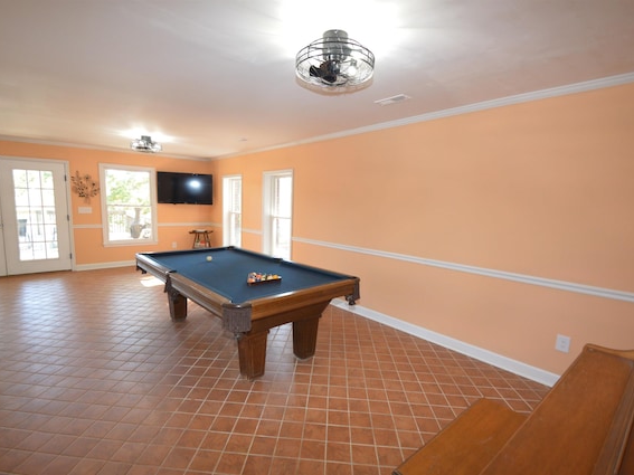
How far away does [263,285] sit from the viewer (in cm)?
256

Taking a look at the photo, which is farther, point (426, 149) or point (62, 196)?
point (62, 196)

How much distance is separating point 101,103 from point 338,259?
132 inches

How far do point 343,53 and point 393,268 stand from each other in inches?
101

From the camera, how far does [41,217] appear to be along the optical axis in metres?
5.43

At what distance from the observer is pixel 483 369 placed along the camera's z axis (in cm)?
270

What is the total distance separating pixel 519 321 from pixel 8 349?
4826 mm

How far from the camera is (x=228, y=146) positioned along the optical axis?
18.1 feet

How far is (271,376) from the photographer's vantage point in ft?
8.32

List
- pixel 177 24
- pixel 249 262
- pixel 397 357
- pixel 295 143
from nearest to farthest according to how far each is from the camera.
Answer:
pixel 177 24 < pixel 397 357 < pixel 249 262 < pixel 295 143

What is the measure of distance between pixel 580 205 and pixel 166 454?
3.38 m

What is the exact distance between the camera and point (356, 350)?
3.01 meters

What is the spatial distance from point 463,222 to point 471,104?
3.74 feet

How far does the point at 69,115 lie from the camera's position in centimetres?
361

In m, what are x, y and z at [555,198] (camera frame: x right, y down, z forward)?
(1.97, -0.32, 2.39)

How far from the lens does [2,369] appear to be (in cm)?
251

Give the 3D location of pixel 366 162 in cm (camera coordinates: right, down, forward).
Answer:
(64, -98, 380)

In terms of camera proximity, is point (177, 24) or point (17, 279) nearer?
point (177, 24)

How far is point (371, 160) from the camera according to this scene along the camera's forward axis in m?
3.73

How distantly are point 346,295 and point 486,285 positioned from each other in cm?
141

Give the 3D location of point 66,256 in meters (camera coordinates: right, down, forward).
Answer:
(-4.87, 0.37, 5.71)

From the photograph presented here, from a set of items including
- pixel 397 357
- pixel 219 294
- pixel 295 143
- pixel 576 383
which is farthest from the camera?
pixel 295 143

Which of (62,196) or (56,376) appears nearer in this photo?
(56,376)
